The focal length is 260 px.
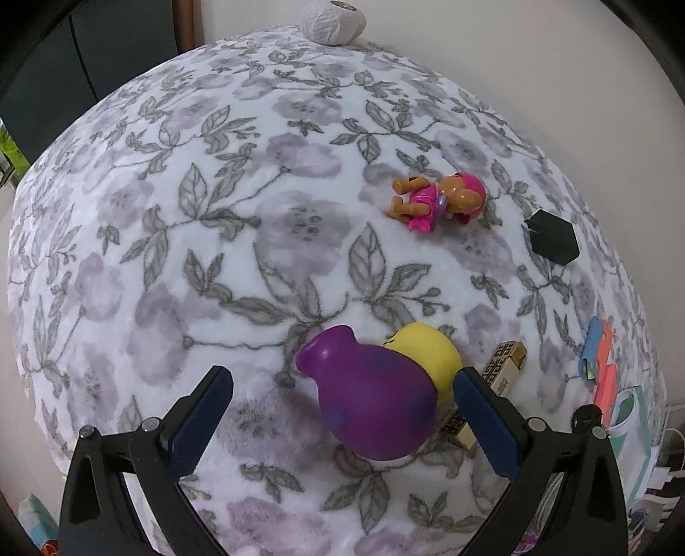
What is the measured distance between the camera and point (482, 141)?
0.809ft

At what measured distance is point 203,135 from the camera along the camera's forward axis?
0.190 metres

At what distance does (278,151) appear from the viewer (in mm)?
192

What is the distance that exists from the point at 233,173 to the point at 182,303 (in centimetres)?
10.8

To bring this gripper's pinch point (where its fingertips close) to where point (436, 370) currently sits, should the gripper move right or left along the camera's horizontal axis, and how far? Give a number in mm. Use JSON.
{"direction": "right", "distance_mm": 43}

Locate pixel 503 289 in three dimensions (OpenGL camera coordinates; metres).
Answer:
(0.129, 0.004, -0.181)

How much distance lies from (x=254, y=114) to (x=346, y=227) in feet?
0.537

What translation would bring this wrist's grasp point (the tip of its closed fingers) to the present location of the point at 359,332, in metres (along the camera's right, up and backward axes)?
(0.011, 0.012, -0.024)

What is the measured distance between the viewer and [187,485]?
0.108 meters

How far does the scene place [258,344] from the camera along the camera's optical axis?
0.144 metres

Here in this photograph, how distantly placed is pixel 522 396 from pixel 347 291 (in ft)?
0.518

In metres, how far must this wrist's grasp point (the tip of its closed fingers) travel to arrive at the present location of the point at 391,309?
0.052

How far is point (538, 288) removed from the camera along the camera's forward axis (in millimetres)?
188

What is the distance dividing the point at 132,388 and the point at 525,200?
1.267 feet

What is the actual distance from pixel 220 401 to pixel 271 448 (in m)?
0.051

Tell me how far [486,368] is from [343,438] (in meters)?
0.115

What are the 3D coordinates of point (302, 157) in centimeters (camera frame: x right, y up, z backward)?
(-3.2, 11.1, -19.3)

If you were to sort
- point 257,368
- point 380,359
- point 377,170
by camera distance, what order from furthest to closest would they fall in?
1. point 377,170
2. point 257,368
3. point 380,359

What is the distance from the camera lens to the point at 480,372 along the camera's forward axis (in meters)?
0.157

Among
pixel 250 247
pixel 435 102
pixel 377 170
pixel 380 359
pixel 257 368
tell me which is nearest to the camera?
pixel 380 359

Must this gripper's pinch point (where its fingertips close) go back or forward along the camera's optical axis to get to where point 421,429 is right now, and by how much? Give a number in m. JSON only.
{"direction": "back", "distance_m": 0.036}

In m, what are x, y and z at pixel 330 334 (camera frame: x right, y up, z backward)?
(-0.005, -0.019, -0.120)

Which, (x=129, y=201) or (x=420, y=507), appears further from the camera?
(x=129, y=201)

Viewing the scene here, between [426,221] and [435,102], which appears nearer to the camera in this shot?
[426,221]

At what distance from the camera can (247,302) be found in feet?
0.493

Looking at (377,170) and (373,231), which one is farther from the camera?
(377,170)

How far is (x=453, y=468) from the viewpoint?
13.4 centimetres
